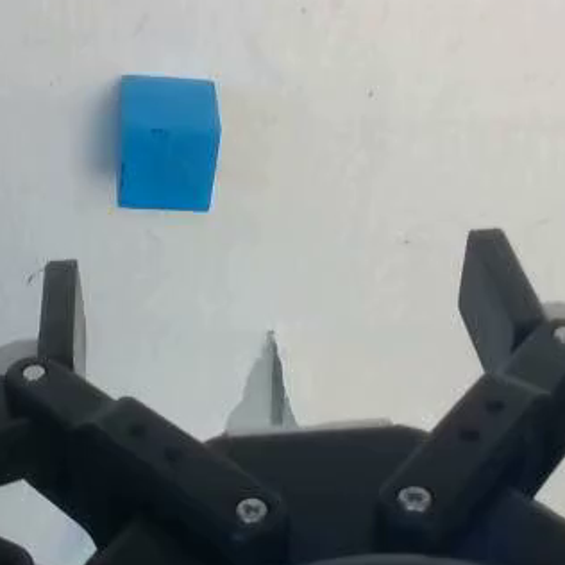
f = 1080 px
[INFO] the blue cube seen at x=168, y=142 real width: 5.1 cm.
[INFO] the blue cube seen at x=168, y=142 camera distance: 54.2 cm.
